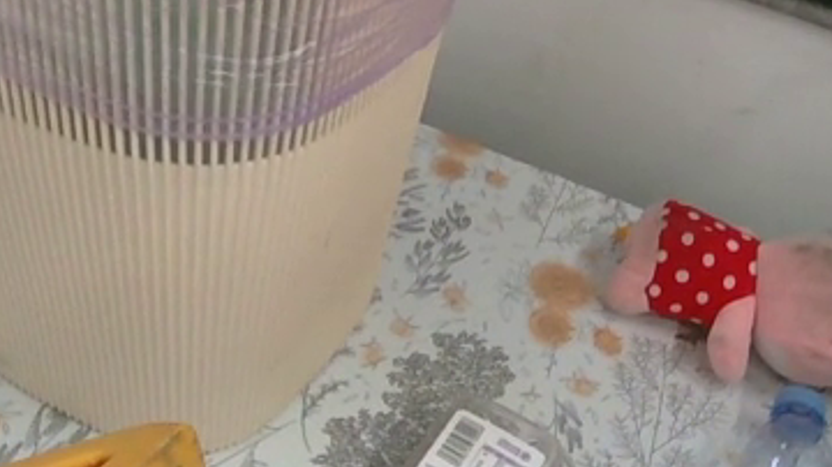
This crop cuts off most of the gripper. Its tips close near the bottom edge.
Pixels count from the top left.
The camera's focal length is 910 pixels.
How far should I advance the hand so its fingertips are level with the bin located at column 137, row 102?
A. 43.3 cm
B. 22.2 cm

B. 22.2 cm

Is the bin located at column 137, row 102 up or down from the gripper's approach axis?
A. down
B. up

A. down

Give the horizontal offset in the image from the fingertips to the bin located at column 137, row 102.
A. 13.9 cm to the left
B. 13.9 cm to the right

A. 13.9 cm to the left

